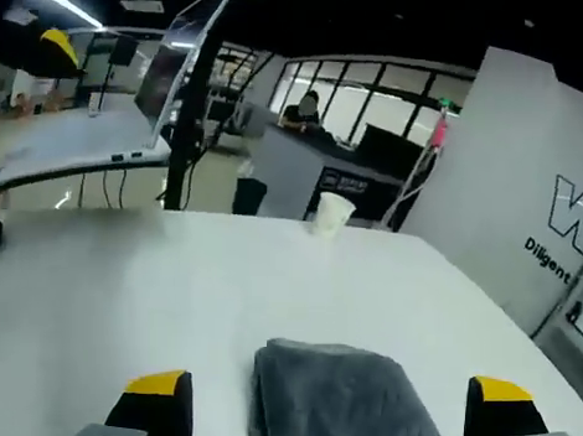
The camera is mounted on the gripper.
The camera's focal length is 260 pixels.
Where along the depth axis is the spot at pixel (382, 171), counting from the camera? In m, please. It's roughly 2.36 m from the lens.
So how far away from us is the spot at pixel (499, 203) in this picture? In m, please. The spot at pixel (499, 203) sits about 1.78 m away.
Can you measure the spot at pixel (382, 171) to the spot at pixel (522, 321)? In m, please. 1.90 m
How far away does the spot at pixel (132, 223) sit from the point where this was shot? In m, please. Around 0.36 m.
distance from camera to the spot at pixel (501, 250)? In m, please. 1.73 m.
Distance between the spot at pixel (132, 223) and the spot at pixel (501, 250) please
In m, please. Looks like 2.49 m.
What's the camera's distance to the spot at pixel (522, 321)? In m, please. Roughly 1.44 m.
